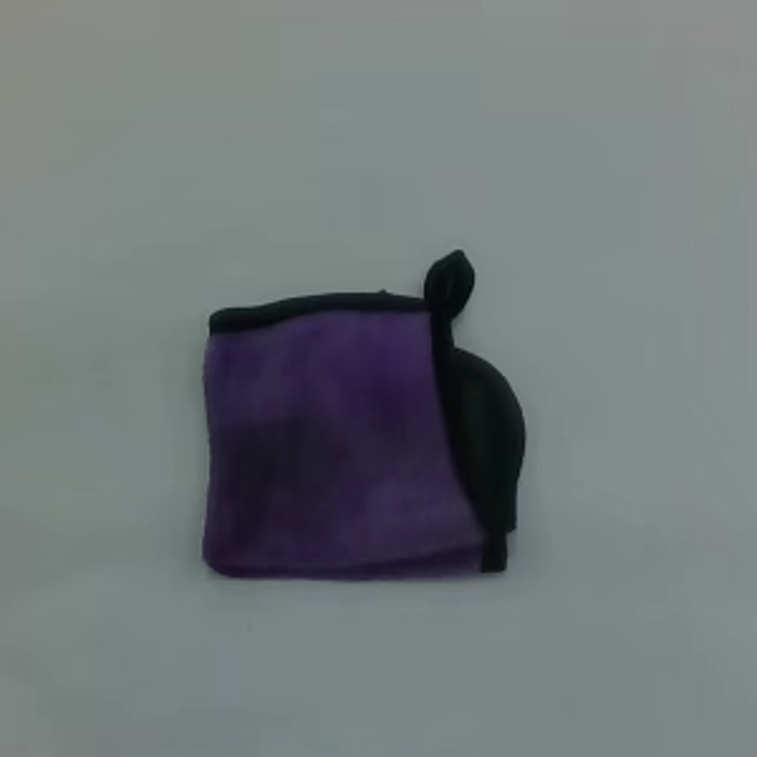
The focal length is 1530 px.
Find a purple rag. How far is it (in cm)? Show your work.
Position in the image: (362, 440)
Edge pixels: (208, 416), (521, 416)
Size in the image = 521 - 208 = 313 px
Physical size ~ 12.0 cm
Distance = focal length * physical size / size in the image = 1530 * 12.0 / 313 = 58.7 cm
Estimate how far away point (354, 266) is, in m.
0.638
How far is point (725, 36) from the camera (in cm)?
70.3
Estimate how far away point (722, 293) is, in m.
0.620
